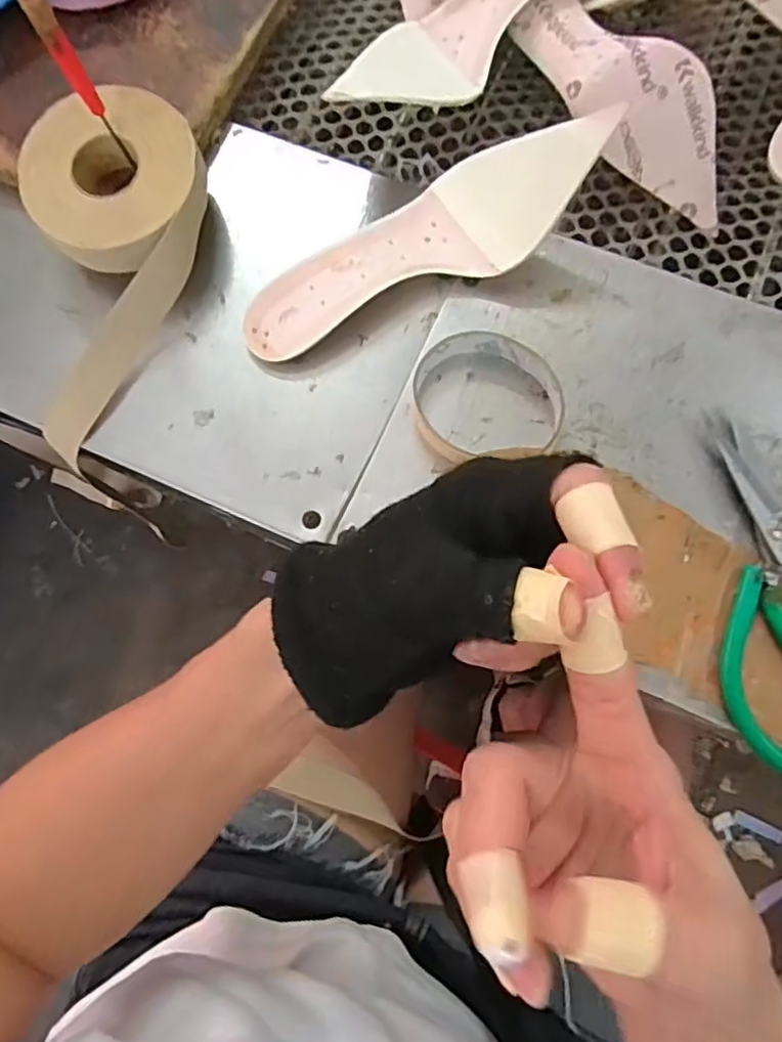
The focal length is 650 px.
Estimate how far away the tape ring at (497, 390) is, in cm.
37.1
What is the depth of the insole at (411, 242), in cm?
37.1
